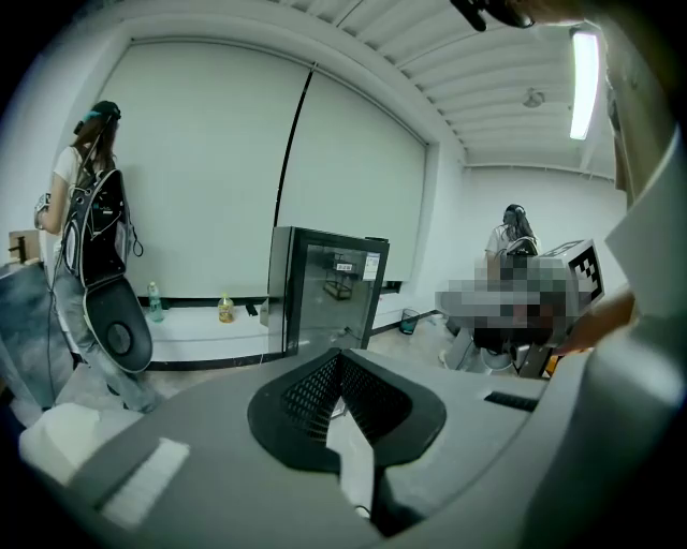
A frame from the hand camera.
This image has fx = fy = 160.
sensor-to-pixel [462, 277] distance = 237 cm.
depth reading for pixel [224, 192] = 87 cm.
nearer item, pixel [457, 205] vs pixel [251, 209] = Pixel [251, 209].
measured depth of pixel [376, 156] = 142 cm.
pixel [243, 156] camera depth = 86 cm.
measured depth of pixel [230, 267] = 101 cm.
